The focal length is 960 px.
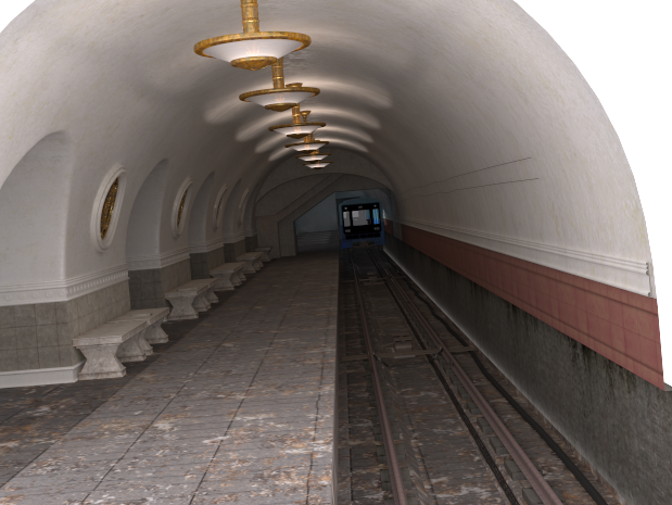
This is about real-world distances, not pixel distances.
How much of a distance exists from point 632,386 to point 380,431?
419 cm

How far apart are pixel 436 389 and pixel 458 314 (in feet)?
19.2

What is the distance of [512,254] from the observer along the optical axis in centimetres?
1272

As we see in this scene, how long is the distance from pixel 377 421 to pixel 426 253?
560 inches

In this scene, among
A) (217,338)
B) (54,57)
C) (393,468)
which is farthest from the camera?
(217,338)

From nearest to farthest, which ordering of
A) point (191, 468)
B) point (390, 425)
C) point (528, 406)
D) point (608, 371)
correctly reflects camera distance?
point (191, 468) → point (608, 371) → point (390, 425) → point (528, 406)

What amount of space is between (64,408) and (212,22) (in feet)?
14.3

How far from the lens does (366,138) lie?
26.4 m

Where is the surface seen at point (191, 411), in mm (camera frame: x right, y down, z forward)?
(-1378, 1510, 9237)

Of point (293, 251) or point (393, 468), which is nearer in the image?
point (393, 468)

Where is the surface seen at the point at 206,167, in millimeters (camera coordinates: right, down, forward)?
(-2777, -1819, 20578)

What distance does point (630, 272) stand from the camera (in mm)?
7614

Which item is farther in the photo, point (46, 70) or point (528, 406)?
point (528, 406)

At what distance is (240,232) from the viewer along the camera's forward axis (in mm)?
31386

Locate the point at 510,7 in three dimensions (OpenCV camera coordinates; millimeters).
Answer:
(1308, -1836, 7157)

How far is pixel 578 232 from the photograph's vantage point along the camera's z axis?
30.0ft

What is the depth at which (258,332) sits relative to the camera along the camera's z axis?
14761 mm

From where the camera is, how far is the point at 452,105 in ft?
41.3

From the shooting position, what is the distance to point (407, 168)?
2518cm

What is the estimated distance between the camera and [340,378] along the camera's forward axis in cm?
1610

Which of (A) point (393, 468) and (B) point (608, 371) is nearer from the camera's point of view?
(B) point (608, 371)

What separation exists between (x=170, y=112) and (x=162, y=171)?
118 inches

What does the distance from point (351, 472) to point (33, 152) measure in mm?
4960
